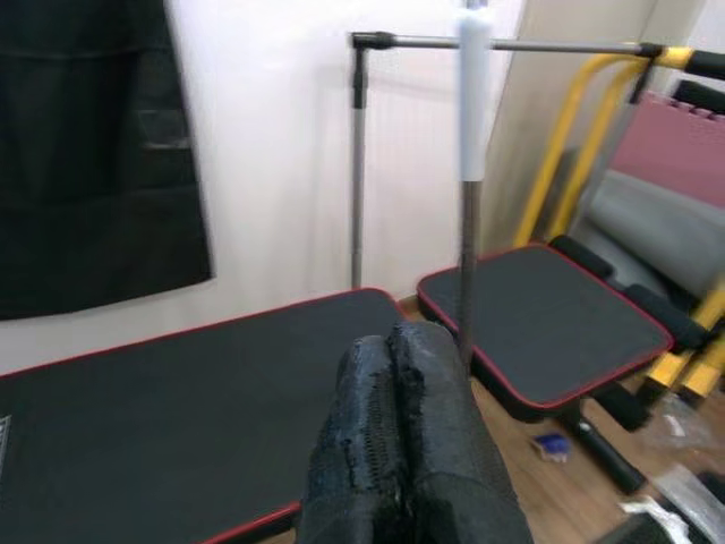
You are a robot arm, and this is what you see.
The distance from the camera to the broom grip seen at (471,112) is 35 cm.
In the depth comparison of the spot at (269,65) and the spot at (257,260), the closer one is the spot at (269,65).
Looking through the camera, the spot at (690,440) is about 99 cm away.
The distance from the camera to the spot at (249,100) is 73 cm.
The image puts the spot at (125,513) at a depth of 40 cm.
